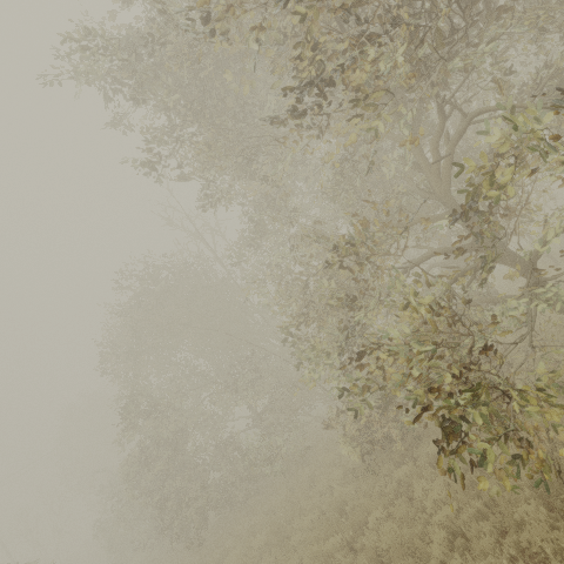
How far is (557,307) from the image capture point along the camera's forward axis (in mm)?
6259

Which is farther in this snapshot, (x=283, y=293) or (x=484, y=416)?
(x=283, y=293)

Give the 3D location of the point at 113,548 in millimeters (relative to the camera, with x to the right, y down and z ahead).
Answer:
(-11060, 17525, 28157)

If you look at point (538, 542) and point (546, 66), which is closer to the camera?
point (538, 542)

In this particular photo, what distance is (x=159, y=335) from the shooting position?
62.7 feet

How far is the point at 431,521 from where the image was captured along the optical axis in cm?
811

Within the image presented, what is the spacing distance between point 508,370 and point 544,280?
3196mm

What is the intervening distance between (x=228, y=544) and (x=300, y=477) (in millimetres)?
3556

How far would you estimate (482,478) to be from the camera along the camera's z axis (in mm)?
4142

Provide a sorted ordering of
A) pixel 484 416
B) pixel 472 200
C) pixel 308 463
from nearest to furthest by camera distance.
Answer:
pixel 484 416 < pixel 472 200 < pixel 308 463

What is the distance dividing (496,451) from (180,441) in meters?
13.6

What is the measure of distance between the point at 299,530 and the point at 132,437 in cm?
808

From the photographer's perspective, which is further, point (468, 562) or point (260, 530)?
point (260, 530)

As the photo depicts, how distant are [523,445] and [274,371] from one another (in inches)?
545

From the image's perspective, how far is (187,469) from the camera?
18695 mm

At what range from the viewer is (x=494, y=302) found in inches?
342

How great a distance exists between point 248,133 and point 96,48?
4.27 meters

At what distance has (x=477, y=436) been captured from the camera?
4.31 m

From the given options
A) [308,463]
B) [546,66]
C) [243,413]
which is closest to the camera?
[546,66]

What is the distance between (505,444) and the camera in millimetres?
4281

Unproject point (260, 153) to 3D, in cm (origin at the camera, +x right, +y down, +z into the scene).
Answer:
(-52, -325, 920)

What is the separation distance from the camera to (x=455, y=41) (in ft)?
16.4

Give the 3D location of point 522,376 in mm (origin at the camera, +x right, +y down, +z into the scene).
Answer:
(5995, 2314, 9136)
